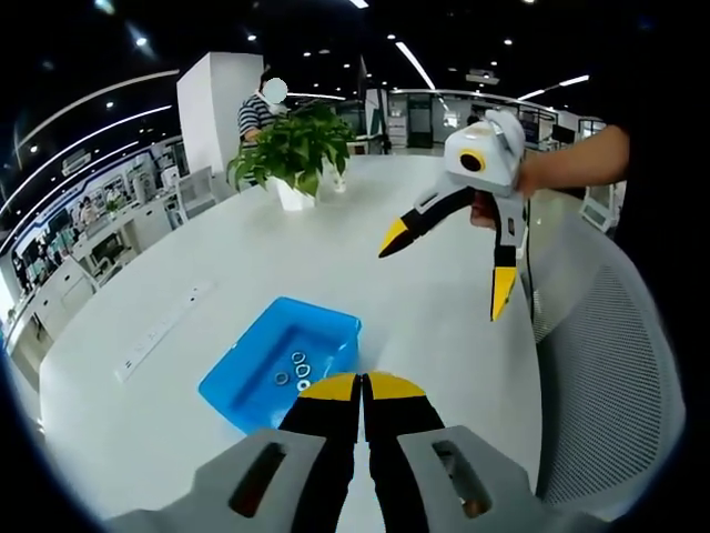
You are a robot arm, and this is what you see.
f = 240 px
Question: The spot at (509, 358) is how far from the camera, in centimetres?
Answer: 23.6 centimetres.

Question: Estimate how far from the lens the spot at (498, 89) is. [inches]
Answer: 147.7 inches.

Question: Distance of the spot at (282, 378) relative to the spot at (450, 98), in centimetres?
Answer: 656.8 centimetres.

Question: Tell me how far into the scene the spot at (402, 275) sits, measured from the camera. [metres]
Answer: 0.400 metres.

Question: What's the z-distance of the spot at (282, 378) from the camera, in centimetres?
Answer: 24.7 centimetres.

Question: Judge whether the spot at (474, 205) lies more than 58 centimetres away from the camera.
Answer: No.

